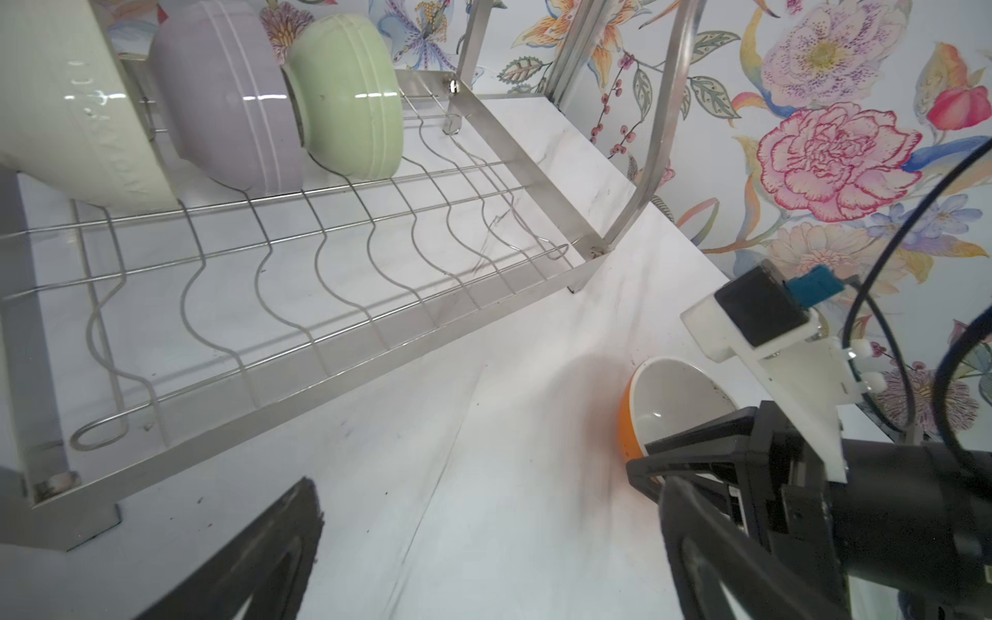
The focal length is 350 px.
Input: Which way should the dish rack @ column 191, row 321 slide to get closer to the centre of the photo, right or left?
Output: right
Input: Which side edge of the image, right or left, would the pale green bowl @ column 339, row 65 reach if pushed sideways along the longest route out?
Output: right
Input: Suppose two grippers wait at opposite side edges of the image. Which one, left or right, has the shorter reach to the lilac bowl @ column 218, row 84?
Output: left
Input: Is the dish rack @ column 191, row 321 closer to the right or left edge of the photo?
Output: left
